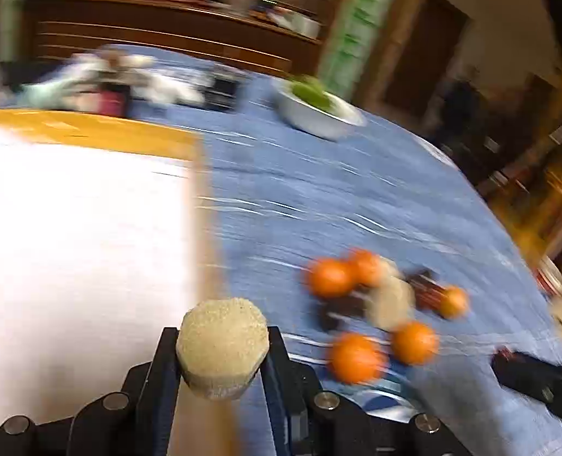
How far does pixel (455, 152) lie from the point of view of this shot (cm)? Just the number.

314.3

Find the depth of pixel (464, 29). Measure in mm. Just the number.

3813

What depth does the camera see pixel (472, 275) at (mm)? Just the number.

401

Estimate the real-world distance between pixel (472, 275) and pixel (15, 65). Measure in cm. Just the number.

143.7

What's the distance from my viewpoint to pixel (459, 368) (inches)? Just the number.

10.4

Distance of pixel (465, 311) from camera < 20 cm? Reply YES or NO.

NO

